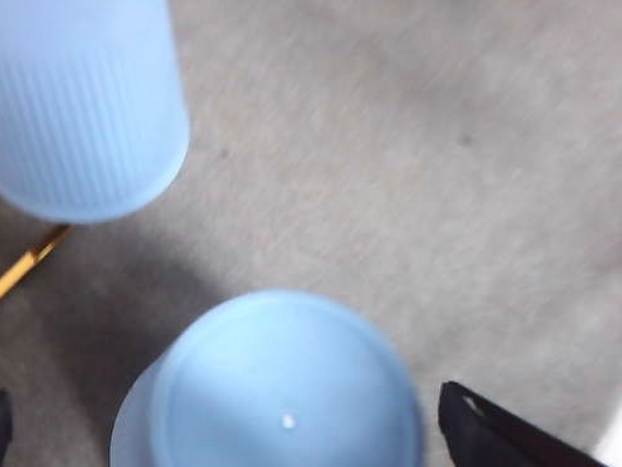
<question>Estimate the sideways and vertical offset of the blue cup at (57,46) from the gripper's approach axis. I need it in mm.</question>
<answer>Left by 44 mm and up by 71 mm.</answer>
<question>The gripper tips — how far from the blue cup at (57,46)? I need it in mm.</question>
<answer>Approx. 99 mm.</answer>
